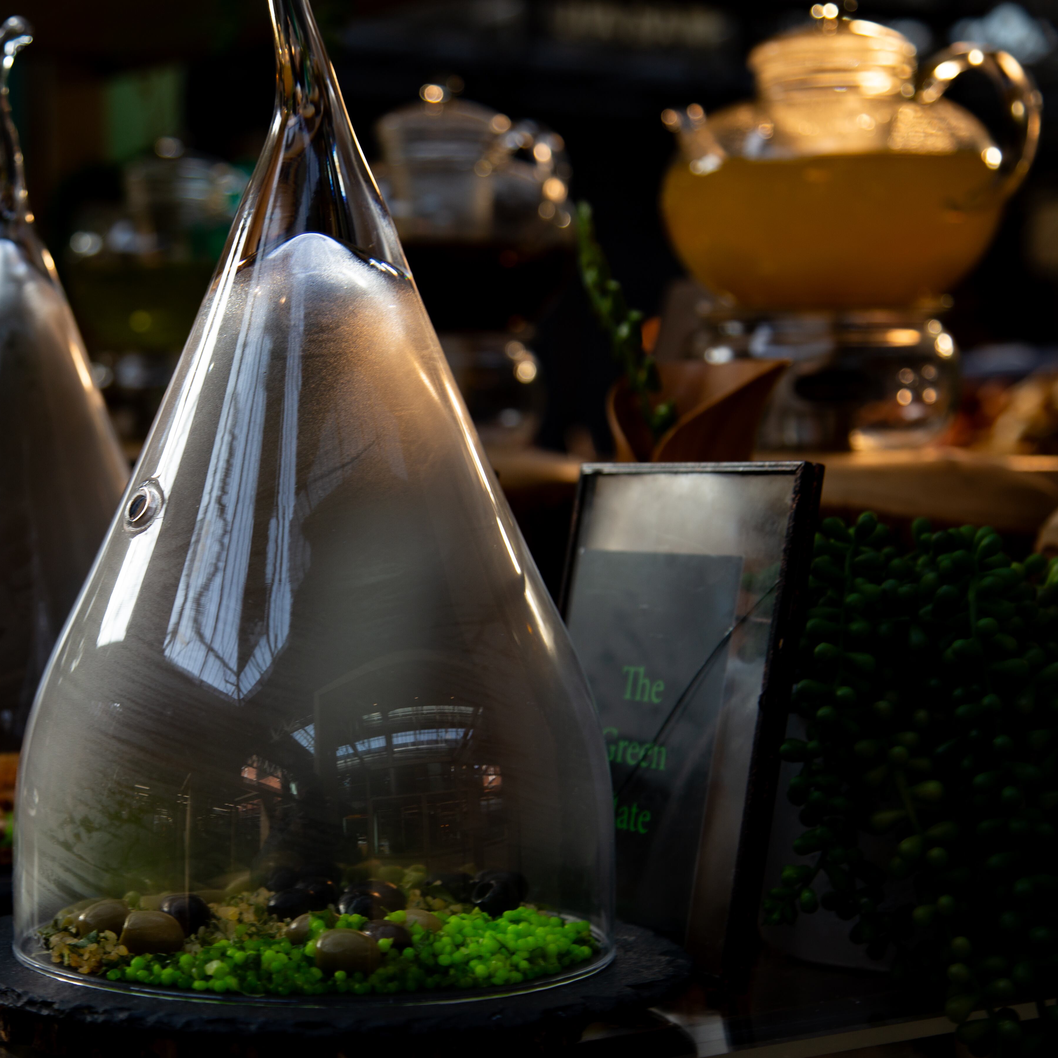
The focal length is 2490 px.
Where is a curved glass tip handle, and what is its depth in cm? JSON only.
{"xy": [2, 127], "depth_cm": 109.7}
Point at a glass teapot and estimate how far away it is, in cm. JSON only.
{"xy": [846, 173], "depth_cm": 122.7}
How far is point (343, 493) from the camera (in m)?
0.873
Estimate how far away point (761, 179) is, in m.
1.251
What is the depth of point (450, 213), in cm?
135.9
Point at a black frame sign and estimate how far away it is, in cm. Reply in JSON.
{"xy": [689, 678], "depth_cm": 99.0}
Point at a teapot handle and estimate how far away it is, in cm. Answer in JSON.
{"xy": [1011, 96], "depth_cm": 126.7}
